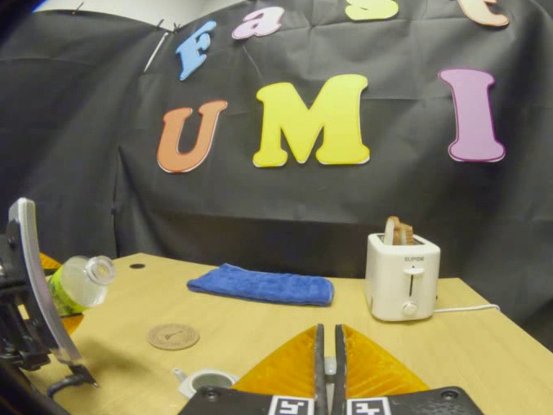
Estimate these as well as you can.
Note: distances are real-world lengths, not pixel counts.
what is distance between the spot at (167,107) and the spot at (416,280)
116.2 cm
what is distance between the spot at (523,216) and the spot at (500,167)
16.5 cm
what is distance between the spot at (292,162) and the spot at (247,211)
21.6 cm
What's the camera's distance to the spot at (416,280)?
39.8 cm
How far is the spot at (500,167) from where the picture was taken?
46.4 cm
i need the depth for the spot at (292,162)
75.4 cm
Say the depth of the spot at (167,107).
100.2 cm
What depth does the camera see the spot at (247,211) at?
79.9 cm
